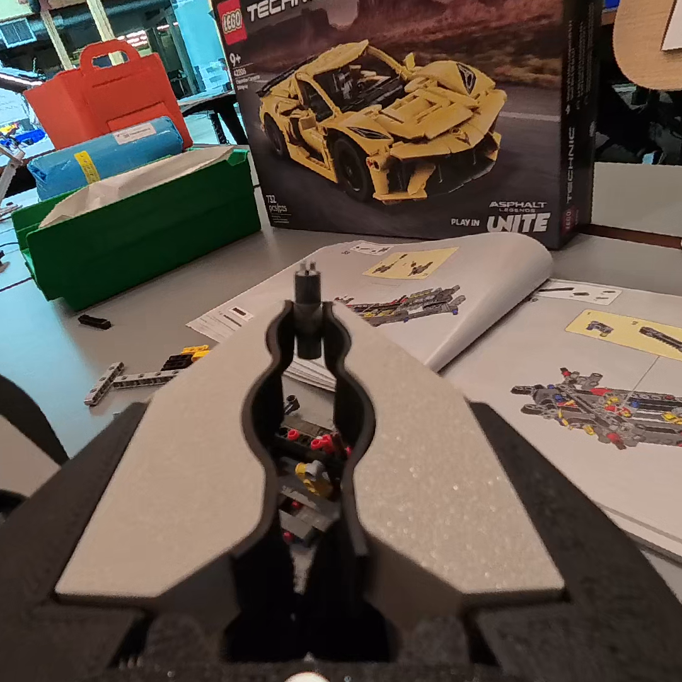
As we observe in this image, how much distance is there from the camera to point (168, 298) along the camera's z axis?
562 mm

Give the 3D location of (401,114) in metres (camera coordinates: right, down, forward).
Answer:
(0.053, -0.207, 0.477)

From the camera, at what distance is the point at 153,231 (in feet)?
1.975

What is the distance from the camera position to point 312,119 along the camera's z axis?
1.802 feet

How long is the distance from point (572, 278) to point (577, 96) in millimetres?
136

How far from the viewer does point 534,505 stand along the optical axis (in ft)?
0.249

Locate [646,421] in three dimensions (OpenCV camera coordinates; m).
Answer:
(0.151, 0.040, 0.260)

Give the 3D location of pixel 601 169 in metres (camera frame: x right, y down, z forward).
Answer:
(0.289, -0.191, 0.592)

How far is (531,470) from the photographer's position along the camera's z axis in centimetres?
8.2

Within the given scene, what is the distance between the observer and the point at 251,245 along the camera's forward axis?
0.648 metres

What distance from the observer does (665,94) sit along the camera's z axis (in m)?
2.160

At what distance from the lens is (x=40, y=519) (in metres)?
0.070

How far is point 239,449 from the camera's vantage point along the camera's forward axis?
84 mm
